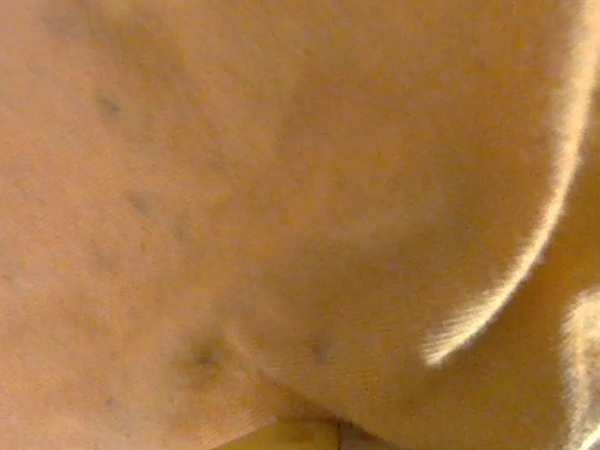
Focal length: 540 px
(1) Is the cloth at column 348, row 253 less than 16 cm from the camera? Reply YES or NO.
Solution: YES
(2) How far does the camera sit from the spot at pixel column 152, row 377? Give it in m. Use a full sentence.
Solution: The spot at pixel column 152, row 377 sits 0.091 m from the camera.
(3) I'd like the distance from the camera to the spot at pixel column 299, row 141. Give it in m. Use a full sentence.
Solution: Along the camera's viewing axis, the spot at pixel column 299, row 141 is 0.073 m out.
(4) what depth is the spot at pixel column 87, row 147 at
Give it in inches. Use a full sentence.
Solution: The spot at pixel column 87, row 147 has a depth from the camera of 3.1 in.
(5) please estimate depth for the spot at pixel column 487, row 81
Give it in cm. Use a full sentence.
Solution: Along the camera's viewing axis, the spot at pixel column 487, row 81 is 6.6 cm out.
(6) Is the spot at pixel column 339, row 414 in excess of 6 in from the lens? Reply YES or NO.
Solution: NO
